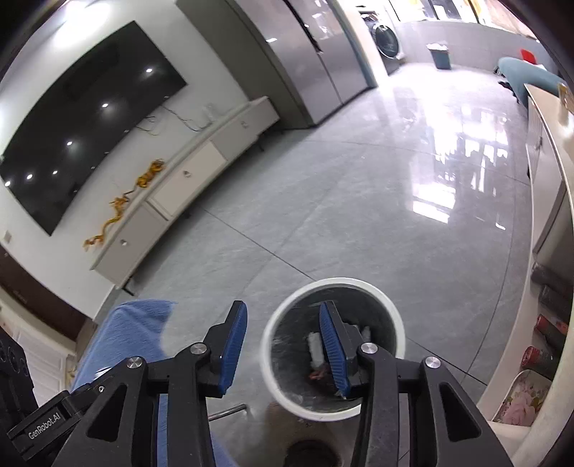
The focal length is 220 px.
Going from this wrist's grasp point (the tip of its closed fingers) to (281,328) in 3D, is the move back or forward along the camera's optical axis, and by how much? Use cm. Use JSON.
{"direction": "forward", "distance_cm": 28.8}

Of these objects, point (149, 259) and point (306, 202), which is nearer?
point (306, 202)

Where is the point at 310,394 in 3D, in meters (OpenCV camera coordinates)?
(0.051, 0.272, 0.350)

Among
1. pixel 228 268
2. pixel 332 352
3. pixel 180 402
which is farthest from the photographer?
pixel 228 268

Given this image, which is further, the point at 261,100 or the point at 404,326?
the point at 261,100

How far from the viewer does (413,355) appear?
1.506ft

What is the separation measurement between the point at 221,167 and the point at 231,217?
49.6cm

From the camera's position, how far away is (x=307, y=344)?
0.47m

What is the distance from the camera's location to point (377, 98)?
4.782 feet

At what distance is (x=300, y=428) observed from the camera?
407 millimetres

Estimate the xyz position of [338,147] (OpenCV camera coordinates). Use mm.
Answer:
(333, -613, 1199)

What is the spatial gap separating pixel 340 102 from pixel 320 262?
4.944 ft

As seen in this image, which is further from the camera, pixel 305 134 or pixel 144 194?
pixel 305 134

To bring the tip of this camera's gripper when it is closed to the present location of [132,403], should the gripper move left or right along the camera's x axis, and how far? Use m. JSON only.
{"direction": "left", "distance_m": 0.053}

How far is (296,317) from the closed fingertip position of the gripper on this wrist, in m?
0.32

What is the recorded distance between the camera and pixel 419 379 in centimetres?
6.6

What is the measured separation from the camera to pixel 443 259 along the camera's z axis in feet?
1.84

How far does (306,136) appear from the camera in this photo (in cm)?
148.1

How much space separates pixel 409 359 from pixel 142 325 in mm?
624

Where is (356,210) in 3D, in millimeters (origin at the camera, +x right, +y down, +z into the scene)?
(297, -160, 852)

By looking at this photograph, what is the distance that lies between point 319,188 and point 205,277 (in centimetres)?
71.4

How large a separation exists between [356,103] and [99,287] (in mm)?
2724

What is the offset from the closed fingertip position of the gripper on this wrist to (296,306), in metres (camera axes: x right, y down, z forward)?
(0.025, 0.075, 0.298)

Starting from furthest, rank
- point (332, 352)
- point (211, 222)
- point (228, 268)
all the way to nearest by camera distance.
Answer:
1. point (211, 222)
2. point (228, 268)
3. point (332, 352)

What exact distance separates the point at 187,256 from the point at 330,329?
4.237 ft

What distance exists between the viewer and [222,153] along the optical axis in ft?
4.77

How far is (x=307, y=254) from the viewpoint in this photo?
32.97 inches
